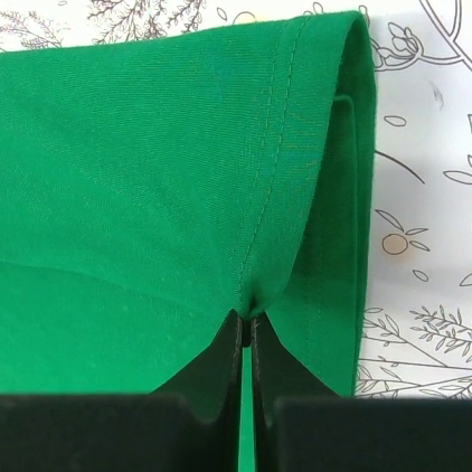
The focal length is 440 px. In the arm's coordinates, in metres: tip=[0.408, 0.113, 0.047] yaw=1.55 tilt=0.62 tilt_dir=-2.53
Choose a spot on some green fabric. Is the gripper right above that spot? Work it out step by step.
Green fabric: at (98, 198)
Spot straight below the gripper: (278, 284)
Error right in the picture: about -0.080 m
Error up in the picture: about 0.029 m
Picture right, in the arm's axes = (cos(yaw), sin(yaw)) = (cos(1.55), sin(1.55)) = (0.021, 1.000)
Picture up, in the arm's axes = (-sin(yaw), cos(yaw)) = (-1.000, 0.021)
Move = error right * picture right + error up * picture up = -0.080 * (0.021, 1.000) + 0.029 * (-1.000, 0.021) = (-0.031, -0.079) m
New position = tip + move = (0.408, 0.113) + (-0.031, -0.079) = (0.377, 0.034) m
Length of the move = sqrt((-0.031)^2 + (-0.079)^2) = 0.085 m
Lined up (within 0.02 m)? 0.085 >= 0.02, so no
